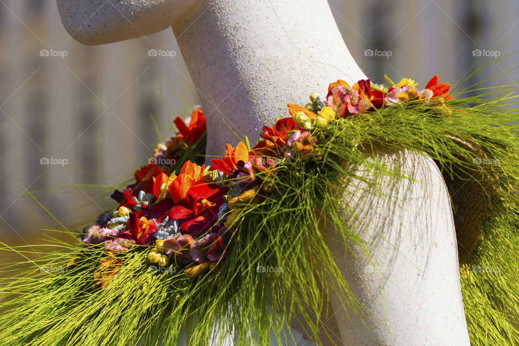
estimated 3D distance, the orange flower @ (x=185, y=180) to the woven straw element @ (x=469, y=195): 0.28 m.
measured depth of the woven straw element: 0.60 m.
